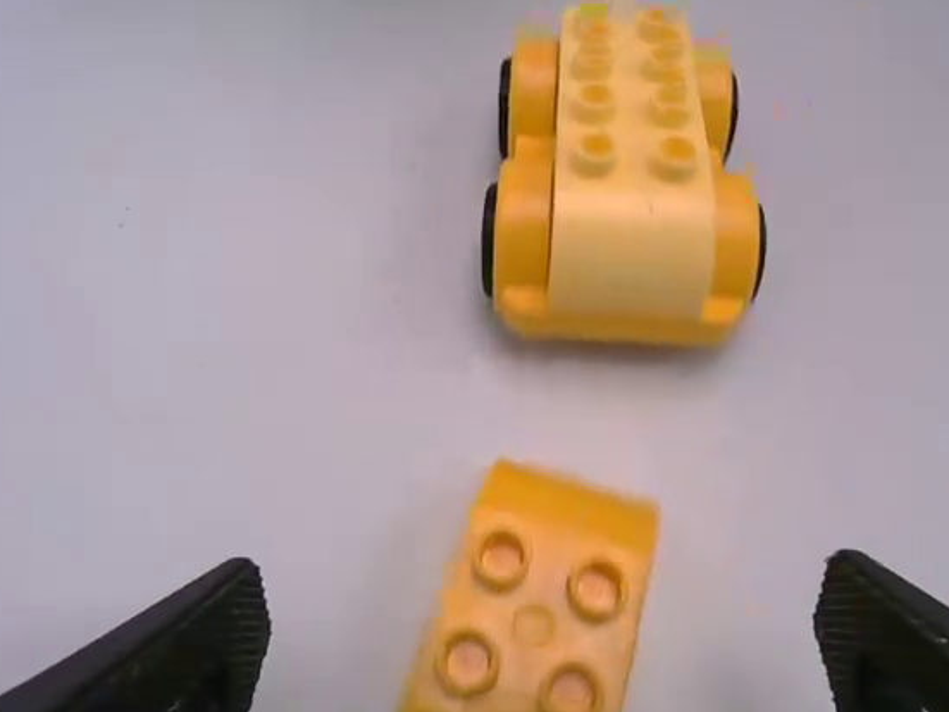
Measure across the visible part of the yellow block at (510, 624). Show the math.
True size ≈ 3.1 cm
Edge pixels: (439, 605), (632, 659)
Apparent size = sqrt((632 - 439)^2 + (659 - 605)^2) = 200 px
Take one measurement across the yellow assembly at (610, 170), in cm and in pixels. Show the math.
True size ≈ 5.3 cm
Edge pixels: (504, 164), (748, 178)
Apparent size = sqrt((748 - 504)^2 + (178 - 164)^2) = 244 px
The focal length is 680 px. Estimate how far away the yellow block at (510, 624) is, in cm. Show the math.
Depth = focal length * true size / apparent size = 680 * 3.1 / 200 = 10.5 cm
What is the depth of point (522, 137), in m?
0.166
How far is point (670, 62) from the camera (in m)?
0.154
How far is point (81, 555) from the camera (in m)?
0.129
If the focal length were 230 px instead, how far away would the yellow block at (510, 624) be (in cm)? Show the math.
Depth = focal length * true size / apparent size = 230 * 3.1 / 200 = 3.6 cm
